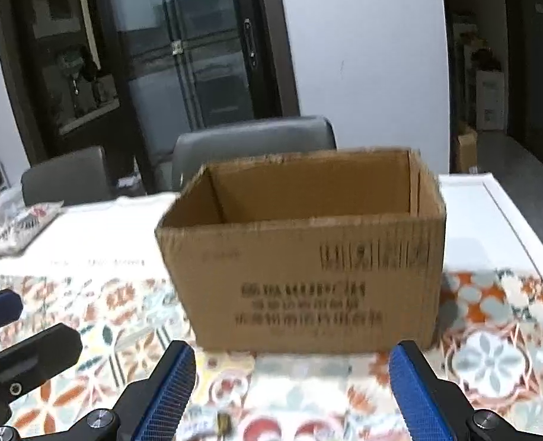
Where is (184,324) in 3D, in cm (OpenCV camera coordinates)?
(-10.3, 12.0, 40.7)

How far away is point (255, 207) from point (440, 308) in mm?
235

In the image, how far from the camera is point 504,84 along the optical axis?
2.753 metres

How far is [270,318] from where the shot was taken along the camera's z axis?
12.30 inches

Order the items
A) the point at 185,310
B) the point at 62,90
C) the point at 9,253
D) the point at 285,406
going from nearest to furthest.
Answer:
the point at 285,406
the point at 185,310
the point at 9,253
the point at 62,90

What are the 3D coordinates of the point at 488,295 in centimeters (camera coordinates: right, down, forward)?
(24.3, 8.1, 35.1)

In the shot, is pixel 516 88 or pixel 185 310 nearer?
pixel 185 310

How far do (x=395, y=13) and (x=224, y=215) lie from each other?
113.1cm

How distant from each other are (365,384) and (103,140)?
8.462 ft

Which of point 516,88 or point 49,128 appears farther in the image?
point 516,88

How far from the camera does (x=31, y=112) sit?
171.0 cm

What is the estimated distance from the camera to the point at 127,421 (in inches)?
2.90

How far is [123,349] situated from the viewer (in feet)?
1.261

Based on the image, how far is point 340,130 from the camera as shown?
4.578 feet

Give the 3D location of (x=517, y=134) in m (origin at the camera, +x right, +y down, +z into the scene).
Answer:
(2.229, -0.837, 2.732)

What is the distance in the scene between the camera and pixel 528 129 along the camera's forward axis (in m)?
2.508

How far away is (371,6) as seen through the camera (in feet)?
3.693

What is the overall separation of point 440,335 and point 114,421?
330 mm

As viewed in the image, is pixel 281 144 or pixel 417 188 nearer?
pixel 417 188

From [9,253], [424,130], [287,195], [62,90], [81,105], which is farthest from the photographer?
[81,105]

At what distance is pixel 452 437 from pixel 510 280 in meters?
0.383

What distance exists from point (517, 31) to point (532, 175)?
1.427 m

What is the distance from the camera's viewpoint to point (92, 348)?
1.286 feet
